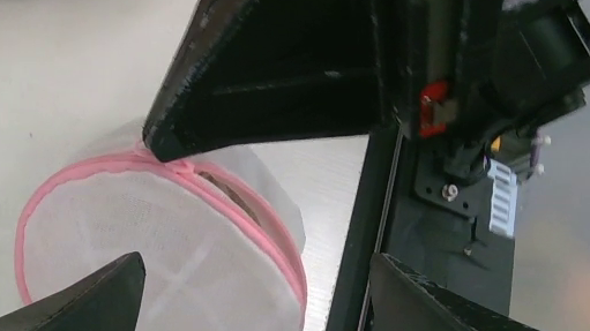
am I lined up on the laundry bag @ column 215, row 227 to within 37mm Yes
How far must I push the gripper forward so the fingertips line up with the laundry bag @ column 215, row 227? Around 0.027m
